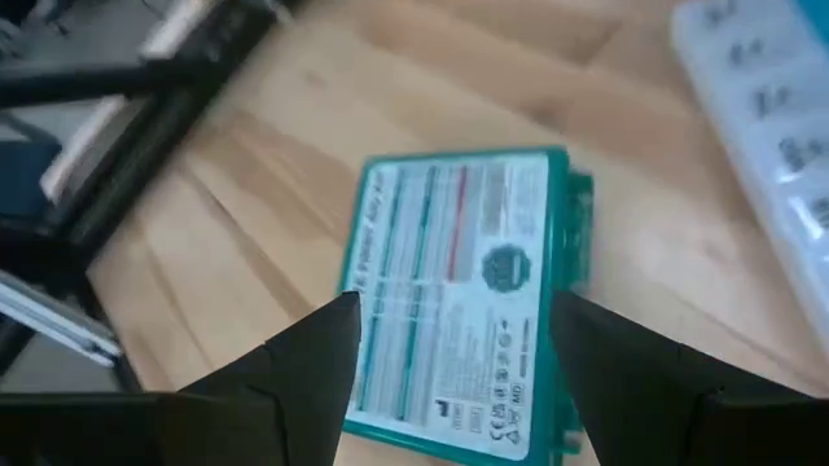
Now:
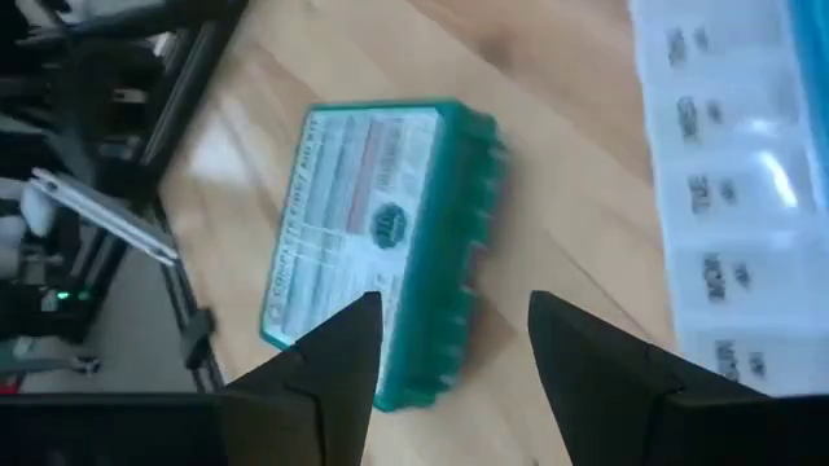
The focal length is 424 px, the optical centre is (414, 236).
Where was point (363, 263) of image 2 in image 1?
[479, 311]
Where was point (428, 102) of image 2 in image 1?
[531, 148]
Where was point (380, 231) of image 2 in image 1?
[496, 274]
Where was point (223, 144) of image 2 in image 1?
[198, 214]
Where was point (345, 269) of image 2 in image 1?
[453, 321]
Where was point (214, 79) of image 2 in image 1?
[182, 148]
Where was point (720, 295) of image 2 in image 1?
out of view
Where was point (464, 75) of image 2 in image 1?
[516, 137]
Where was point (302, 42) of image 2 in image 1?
[309, 110]
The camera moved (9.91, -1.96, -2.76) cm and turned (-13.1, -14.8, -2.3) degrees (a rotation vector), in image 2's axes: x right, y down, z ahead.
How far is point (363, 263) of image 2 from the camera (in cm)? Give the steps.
Same point in image 1: (479, 311)
Lens distortion: small
Corrected for the turn = (479, 311) rotated by (13.1, 14.8, 2.3) degrees = (596, 220)
Disparity in x = 596 − 363 = 233 px
Pixels from centre = 596 − 414 = 182 px
Depth = (focal length × move right − pixels from centre × move ahead) / disparity = (424 × 9.91 − 182 × (-2.76)) / 233 = (4201.84 − (-502.32)) / 233 = 4704.16 / 233 = 20.2 cm
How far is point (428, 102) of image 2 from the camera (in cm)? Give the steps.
Same point in image 1: (531, 148)
Lens distortion: small
Corrected for the turn = (531, 148) rotated by (13.1, 14.8, 2.3) degrees = (685, 29)
Disparity in x = 685 − 428 = 257 px
Pixels from centre = 685 − 414 = 271 px
Depth = (focal length × move right − pixels from centre × move ahead) / disparity = (424 × 9.91 − 271 × (-2.76)) / 257 = (4201.84 − (-747.96)) / 257 = 4949.8 / 257 = 19.3 cm
